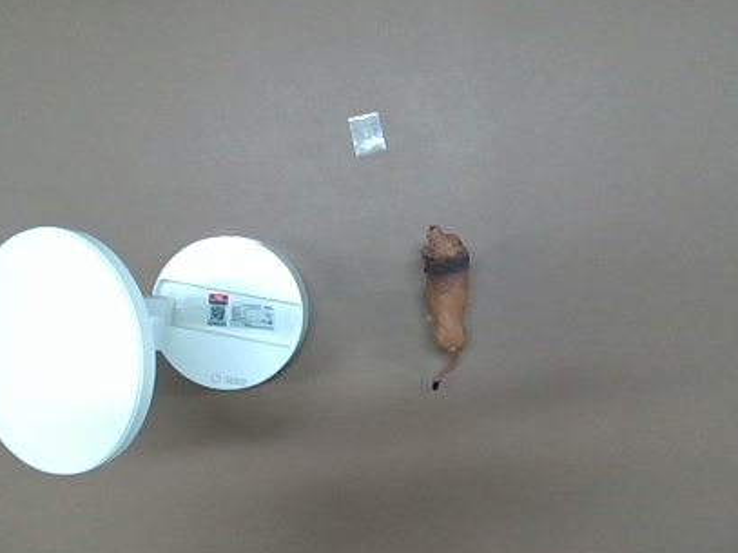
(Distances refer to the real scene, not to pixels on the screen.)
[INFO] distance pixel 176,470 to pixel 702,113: 51.4 cm
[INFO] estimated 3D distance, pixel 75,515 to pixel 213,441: 14.0 cm
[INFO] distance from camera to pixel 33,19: 57.0 cm
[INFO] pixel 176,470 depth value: 58.4 cm
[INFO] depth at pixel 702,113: 55.3 cm
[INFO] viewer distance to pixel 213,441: 58.2 cm
